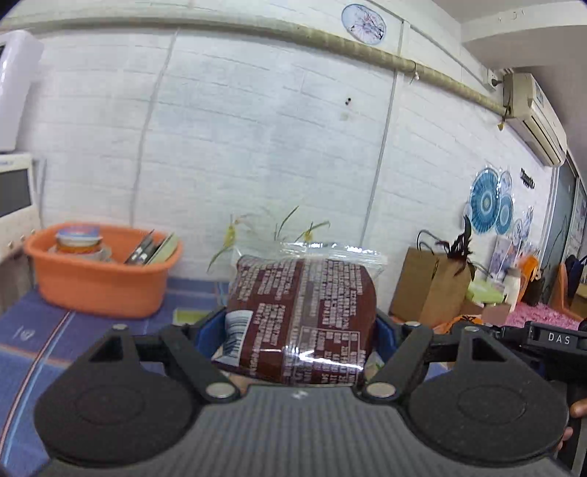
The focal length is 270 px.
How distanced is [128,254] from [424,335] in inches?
26.82

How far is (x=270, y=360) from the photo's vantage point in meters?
0.104

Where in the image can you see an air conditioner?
(531, 109)

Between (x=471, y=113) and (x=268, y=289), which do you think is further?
(x=471, y=113)

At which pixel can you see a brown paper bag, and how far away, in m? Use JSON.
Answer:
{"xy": [429, 286], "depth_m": 0.817}

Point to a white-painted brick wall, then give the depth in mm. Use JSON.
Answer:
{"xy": [256, 121], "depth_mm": 638}

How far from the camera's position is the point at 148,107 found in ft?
1.728

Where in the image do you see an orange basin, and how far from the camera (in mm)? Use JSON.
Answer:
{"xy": [98, 282], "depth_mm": 356}

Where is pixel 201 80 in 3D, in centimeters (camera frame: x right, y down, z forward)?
(-24.9, -40.4, 55.7)

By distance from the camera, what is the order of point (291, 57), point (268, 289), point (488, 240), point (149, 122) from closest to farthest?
point (268, 289) < point (149, 122) < point (291, 57) < point (488, 240)

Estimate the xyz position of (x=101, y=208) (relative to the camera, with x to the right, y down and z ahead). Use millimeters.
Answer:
(-501, -88, 545)

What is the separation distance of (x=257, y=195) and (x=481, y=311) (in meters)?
0.884

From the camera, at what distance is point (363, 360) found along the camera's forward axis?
104 millimetres

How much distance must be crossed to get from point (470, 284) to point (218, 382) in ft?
3.873

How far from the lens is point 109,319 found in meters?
0.389

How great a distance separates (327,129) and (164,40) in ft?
1.693

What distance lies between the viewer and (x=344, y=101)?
2.311 feet

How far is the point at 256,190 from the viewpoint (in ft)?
2.255

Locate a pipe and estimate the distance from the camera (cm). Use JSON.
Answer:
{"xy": [278, 33], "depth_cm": 55.8}

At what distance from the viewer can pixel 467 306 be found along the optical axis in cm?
89.3

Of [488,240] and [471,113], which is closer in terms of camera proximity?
[471,113]

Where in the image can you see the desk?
[22, 330]

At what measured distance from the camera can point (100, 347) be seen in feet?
0.222
